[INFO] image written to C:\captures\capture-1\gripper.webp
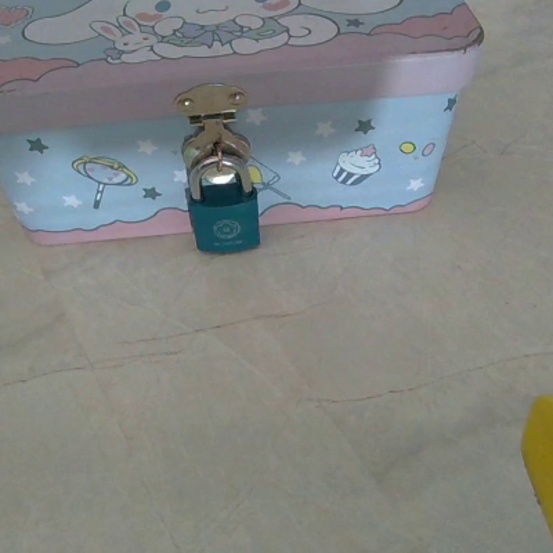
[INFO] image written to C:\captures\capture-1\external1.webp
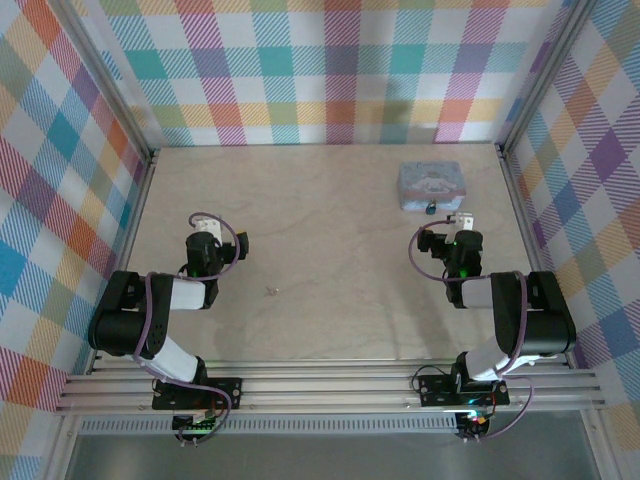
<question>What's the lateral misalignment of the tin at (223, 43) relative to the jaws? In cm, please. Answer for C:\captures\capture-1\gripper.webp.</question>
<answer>Best guess: 0.8 cm to the left.</answer>
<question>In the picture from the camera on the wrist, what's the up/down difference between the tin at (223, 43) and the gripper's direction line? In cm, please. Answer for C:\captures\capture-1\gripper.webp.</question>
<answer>Moving 4.7 cm up aligns it.</answer>
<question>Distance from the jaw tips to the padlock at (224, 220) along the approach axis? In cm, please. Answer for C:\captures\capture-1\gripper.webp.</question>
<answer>11.1 cm.</answer>
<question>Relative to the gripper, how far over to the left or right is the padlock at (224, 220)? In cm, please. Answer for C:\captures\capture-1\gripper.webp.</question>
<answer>0.9 cm to the left or so.</answer>
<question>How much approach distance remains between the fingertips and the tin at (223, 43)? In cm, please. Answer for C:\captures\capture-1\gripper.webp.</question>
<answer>Roughly 11.4 cm.</answer>
